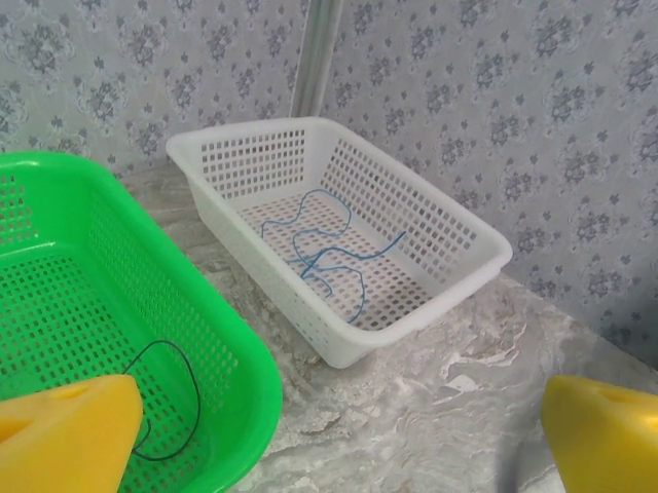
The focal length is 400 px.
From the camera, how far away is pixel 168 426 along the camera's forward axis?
316 millimetres

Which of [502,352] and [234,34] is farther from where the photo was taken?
[234,34]

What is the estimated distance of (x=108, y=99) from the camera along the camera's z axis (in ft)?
1.668

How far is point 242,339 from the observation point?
28.5cm

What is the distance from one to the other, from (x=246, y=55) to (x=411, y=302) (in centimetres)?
46.0

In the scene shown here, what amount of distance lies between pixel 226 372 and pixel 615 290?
0.556m

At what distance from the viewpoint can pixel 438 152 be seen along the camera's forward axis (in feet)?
2.187

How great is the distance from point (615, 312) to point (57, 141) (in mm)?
789

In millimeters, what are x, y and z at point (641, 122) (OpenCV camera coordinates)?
(374, -152, 485)

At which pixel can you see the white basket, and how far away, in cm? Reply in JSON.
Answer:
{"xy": [247, 131], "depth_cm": 52.2}

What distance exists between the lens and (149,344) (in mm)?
329

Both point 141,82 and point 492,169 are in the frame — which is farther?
point 492,169

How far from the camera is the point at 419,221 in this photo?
52.2cm

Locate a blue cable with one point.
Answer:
[327,247]

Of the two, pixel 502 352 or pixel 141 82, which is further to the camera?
pixel 141 82

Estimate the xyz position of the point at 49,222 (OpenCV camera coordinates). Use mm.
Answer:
(-296, -26, 416)

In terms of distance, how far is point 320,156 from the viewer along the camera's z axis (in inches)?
24.08

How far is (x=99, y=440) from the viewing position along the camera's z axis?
0.261 ft

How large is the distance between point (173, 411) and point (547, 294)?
56.6cm
